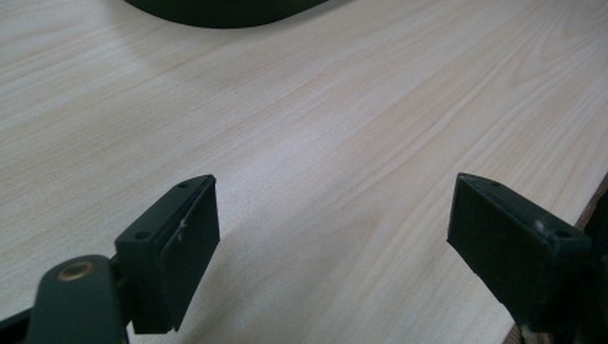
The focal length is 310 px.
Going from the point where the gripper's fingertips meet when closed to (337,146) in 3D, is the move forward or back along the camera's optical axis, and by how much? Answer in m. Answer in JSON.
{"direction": "forward", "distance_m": 0.039}

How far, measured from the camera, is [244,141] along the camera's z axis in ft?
0.476

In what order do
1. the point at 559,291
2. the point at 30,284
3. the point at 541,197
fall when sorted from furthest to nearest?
the point at 541,197
the point at 30,284
the point at 559,291

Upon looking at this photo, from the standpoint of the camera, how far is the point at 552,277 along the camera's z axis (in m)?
0.062

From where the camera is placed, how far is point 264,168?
141 millimetres

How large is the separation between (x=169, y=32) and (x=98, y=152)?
7.6 cm

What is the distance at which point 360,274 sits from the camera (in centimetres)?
12.8

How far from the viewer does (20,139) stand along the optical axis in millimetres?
127

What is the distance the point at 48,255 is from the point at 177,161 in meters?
0.056

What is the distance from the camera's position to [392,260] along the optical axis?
0.132 metres

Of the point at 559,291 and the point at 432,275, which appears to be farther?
the point at 432,275

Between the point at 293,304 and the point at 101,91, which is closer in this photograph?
the point at 293,304

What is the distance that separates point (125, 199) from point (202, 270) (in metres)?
0.063

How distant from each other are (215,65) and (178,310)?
0.416ft

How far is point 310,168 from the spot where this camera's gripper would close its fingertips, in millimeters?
33

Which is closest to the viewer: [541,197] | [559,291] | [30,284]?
[559,291]

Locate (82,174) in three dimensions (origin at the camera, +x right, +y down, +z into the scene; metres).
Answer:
(-0.090, 0.001, 0.126)

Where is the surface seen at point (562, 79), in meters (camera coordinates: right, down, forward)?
(0.174, -0.062, 0.208)

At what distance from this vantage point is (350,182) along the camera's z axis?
0.477 feet

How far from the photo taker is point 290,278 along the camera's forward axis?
12.2cm

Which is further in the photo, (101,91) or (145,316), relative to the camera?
(101,91)

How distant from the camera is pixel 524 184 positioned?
0.163 m

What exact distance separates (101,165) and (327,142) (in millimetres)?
100

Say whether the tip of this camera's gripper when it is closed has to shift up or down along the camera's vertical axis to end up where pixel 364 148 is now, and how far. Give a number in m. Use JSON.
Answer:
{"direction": "up", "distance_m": 0.019}

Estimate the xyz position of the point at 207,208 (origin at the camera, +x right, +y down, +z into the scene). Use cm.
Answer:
(-2.7, 1.0, 8.6)

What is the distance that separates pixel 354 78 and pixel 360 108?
2.1 centimetres

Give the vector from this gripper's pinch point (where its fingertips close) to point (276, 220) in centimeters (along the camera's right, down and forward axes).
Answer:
(-2.1, 1.3, 1.8)
